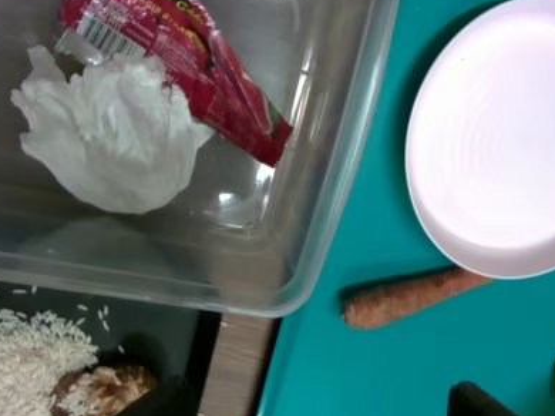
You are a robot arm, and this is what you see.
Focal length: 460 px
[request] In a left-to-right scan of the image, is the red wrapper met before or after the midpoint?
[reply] before
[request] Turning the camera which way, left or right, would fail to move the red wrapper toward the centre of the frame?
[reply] right
